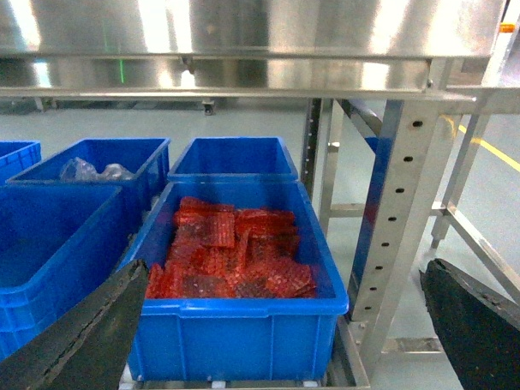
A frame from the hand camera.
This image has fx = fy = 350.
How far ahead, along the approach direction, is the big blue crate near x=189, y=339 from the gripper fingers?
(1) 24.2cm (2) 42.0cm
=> (1)
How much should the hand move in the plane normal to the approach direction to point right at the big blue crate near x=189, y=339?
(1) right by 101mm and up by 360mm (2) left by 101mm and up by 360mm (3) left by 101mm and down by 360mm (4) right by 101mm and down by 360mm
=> (3)
